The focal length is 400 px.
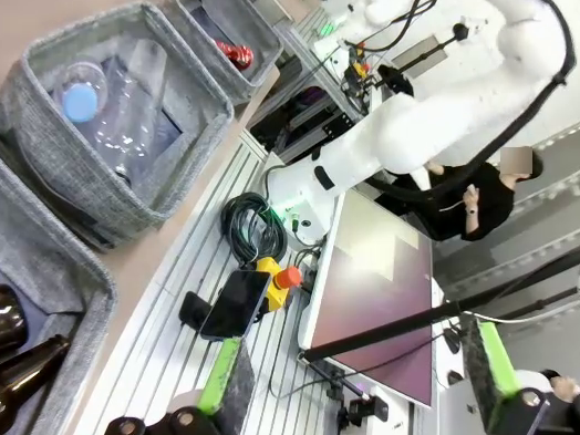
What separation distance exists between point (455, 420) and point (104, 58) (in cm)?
107.5

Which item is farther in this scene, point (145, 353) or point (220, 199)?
point (220, 199)

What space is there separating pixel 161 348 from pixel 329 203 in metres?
0.502

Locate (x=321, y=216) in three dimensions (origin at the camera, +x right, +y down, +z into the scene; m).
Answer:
(0.073, -0.003, 0.928)

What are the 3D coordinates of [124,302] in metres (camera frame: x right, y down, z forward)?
(-0.175, 0.089, 0.394)

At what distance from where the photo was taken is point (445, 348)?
1.159 metres

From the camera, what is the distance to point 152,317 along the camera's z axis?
1.865 ft

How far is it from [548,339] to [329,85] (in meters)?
2.156

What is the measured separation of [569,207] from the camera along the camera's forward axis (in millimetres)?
2523

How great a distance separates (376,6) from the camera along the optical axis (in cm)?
160.4

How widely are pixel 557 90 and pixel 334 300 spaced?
126.30 inches

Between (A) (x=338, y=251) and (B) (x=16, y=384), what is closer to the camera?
(B) (x=16, y=384)

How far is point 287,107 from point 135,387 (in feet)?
6.952

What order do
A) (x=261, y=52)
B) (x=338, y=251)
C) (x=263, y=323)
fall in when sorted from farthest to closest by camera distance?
1. (x=338, y=251)
2. (x=261, y=52)
3. (x=263, y=323)

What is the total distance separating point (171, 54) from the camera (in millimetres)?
529

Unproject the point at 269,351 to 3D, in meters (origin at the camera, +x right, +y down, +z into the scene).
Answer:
(-0.038, 0.252, 0.727)

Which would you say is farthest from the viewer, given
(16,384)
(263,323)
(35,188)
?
(263,323)

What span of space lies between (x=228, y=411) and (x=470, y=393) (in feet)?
3.404

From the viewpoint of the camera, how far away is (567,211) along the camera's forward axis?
2522 mm

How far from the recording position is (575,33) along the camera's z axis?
2.440 m

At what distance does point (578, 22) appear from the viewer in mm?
2367

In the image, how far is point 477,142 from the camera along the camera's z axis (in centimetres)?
328.3

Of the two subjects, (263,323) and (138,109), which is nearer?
(138,109)
